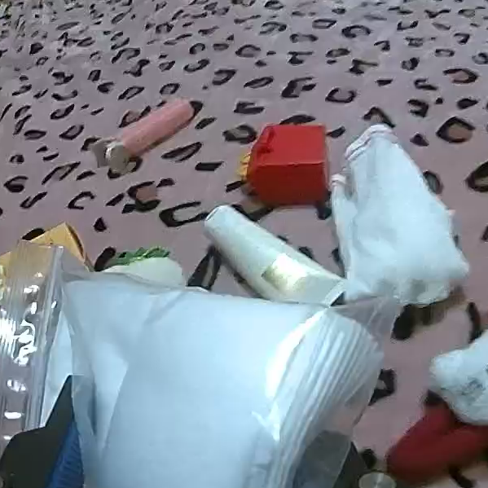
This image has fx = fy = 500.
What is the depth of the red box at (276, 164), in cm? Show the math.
True size ≈ 5.7 cm
Edges: (247, 165), (326, 164)
Apparent size = √((326 - 247)² + (165 - 164)²) = 79 px
Depth = focal length × true size / apparent size = 500 × 5.7 / 79 = 36.1 cm
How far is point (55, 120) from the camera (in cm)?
57.2
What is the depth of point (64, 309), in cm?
13.8
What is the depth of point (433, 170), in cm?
34.5
